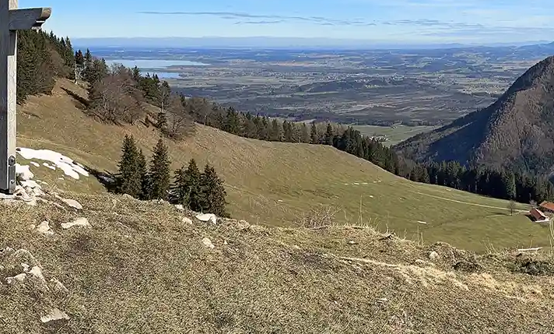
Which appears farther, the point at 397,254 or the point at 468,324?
the point at 397,254

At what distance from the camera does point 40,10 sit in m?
16.9

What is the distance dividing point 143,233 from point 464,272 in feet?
31.5

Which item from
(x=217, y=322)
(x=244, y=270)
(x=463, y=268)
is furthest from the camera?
(x=463, y=268)

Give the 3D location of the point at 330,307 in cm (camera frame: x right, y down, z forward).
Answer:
(129, 313, 1434)

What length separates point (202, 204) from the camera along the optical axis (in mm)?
70581

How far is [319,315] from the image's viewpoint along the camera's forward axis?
1383 cm

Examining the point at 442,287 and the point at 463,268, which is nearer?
the point at 442,287

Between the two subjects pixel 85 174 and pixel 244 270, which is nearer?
pixel 244 270

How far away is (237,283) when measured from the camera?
15.0 meters

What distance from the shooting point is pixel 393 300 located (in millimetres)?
15122

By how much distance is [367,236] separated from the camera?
22.6 m

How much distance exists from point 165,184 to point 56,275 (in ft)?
196

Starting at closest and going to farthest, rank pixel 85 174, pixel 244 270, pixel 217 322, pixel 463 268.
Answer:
pixel 217 322 → pixel 244 270 → pixel 463 268 → pixel 85 174

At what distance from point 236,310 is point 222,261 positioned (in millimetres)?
2753

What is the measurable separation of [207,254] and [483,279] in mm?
8063

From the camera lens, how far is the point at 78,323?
1224cm

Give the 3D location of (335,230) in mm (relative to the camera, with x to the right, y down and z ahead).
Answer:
(2300, 2358, 23407)

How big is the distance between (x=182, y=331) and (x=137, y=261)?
3615mm

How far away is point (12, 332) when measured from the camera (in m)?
11.5

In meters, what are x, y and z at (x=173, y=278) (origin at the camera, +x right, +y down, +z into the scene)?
(-2.13, 2.42, 14.82)

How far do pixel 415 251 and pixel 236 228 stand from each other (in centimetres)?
616

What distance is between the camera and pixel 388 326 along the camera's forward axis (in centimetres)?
1356
